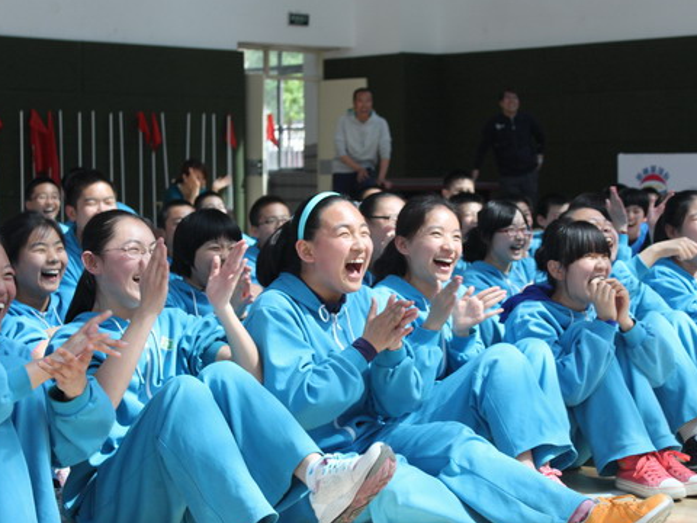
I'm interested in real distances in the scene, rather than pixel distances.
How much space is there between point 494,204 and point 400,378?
1828 mm

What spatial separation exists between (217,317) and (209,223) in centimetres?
93

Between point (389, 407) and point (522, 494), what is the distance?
0.42 meters

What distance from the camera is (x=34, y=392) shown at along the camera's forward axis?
2643 mm

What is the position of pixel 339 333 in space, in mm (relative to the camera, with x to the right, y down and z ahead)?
(-25, 194, 3306)

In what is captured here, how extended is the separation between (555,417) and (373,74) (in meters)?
9.96

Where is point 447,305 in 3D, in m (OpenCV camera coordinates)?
(0.26, 0.11, 3.18)

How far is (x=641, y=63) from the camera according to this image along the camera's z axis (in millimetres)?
11601

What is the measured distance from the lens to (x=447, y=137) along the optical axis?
13.3 metres

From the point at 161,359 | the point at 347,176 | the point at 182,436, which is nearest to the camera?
the point at 182,436

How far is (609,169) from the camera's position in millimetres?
11957

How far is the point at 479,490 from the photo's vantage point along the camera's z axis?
2.99 metres

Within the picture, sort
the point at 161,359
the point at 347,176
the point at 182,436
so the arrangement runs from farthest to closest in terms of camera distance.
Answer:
the point at 347,176
the point at 161,359
the point at 182,436

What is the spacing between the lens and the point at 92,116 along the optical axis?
435 inches

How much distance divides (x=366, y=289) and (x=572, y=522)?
955 mm

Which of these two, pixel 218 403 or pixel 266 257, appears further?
pixel 266 257

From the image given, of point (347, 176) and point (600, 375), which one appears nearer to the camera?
point (600, 375)

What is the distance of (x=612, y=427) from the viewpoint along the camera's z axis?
3637mm

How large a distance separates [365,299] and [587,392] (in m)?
0.73

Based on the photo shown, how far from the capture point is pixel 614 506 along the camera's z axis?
9.34 ft

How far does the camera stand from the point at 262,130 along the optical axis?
12.2 metres

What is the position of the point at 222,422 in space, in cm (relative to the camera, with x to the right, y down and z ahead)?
(-27, 35, 268)

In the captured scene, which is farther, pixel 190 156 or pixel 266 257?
pixel 190 156
